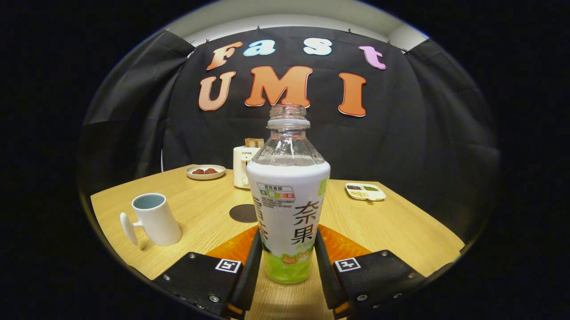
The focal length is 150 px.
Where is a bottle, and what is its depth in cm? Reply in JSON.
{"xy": [287, 208], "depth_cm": 8.6}
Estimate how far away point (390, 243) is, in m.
0.205
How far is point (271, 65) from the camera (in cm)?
63.8
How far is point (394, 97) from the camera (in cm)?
56.8
